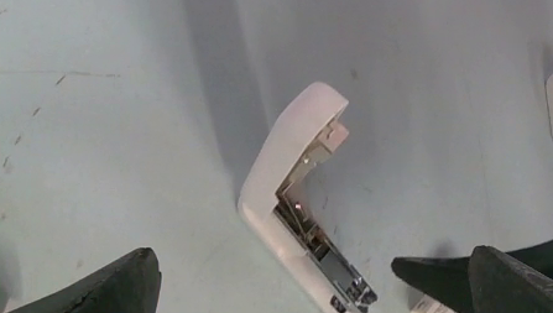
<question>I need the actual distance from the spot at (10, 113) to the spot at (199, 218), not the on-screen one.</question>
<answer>Approx. 4.0 inches.</answer>
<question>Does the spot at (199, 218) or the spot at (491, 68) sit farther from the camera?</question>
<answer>The spot at (491, 68).</answer>
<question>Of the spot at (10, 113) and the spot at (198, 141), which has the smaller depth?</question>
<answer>The spot at (10, 113).</answer>
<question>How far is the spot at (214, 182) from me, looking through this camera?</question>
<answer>Approx. 11.7 inches.</answer>
